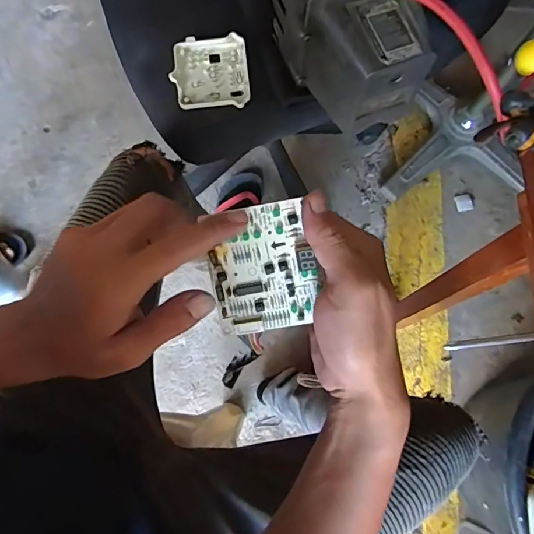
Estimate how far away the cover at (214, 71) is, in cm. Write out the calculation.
Endpoints: (168, 76), (249, 76)
True size ≈ 11.6 cm
Size in pixels = 249 - 168 = 81 px
Focal length ≈ 440 px
Depth = focal length · true size / size in pixels = 440 · 11.6 / 81 = 63.0 cm
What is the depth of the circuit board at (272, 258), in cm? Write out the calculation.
Endpoints: (252, 205), (282, 328)
True size ≈ 8.8 cm
Size in pixels = √((282 - 252)² + (328 - 205)²) = 127 px
Depth = focal length · true size / size in pixels = 440 · 8.8 / 127 = 30.5 cm
